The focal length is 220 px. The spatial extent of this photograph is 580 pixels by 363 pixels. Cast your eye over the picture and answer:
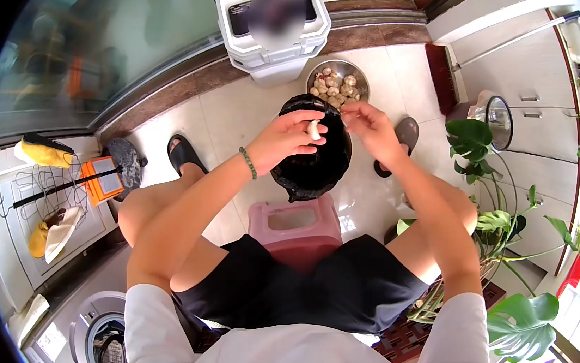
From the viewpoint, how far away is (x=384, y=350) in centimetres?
55.9

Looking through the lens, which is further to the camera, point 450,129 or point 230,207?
point 230,207

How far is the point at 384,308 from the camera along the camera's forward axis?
0.381 m

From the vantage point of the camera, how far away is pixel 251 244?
0.536 m

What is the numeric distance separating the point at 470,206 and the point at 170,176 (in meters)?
0.949

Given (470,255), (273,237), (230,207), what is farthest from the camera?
(230,207)

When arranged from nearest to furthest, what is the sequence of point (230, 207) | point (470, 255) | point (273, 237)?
point (470, 255)
point (273, 237)
point (230, 207)

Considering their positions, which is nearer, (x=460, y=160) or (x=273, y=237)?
(x=273, y=237)

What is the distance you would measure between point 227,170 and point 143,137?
2.454 ft

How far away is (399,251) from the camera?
397mm

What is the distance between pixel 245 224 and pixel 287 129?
1.932ft

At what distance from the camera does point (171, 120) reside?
2.514 ft

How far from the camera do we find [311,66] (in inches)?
30.03

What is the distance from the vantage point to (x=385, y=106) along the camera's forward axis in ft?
2.582

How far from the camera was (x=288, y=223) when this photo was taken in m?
0.661

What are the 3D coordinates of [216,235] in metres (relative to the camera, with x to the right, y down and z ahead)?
(-0.307, 0.222, 0.849)

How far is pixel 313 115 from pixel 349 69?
540 millimetres

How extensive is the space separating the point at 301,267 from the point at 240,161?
1.001 ft

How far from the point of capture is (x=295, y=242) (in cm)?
57.3

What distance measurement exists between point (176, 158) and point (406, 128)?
898 mm

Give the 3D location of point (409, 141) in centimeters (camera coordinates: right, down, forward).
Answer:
(46.4, -15.9, 74.5)

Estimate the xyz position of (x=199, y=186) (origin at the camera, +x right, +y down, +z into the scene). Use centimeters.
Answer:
(-12.9, 0.6, 29.0)
